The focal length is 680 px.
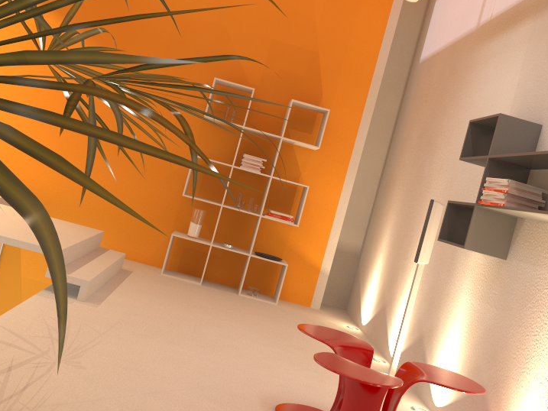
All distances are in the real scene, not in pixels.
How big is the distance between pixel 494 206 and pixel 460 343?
1.04 meters

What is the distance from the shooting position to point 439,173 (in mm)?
5450

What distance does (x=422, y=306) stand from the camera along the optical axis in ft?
16.5

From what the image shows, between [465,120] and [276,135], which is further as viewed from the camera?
[276,135]

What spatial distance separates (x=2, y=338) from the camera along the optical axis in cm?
347

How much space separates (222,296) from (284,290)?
3.04ft

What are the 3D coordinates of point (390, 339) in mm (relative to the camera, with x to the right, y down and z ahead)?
(956, 1094, 5591)

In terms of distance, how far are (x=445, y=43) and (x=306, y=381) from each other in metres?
3.59

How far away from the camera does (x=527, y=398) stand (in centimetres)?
323

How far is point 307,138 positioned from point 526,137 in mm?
3441

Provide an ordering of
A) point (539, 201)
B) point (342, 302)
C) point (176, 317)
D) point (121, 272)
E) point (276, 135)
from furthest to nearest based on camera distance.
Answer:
point (342, 302) → point (276, 135) → point (121, 272) → point (176, 317) → point (539, 201)

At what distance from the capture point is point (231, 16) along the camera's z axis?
6961 mm

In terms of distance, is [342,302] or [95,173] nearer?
[95,173]

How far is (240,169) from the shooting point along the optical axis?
6693 millimetres

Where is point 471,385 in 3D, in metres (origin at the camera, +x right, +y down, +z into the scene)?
(0.93, 0.85, 3.24)

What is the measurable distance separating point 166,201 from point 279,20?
222 centimetres

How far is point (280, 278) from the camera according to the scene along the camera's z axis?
6874mm

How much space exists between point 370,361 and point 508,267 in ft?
3.25

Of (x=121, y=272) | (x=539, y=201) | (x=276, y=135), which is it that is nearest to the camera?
(x=539, y=201)

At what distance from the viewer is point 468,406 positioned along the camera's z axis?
3843 mm

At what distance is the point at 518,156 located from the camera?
3422 mm

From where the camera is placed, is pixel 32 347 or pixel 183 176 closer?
pixel 32 347

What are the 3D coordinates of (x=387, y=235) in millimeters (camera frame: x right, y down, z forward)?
(1098, 289, 6554)
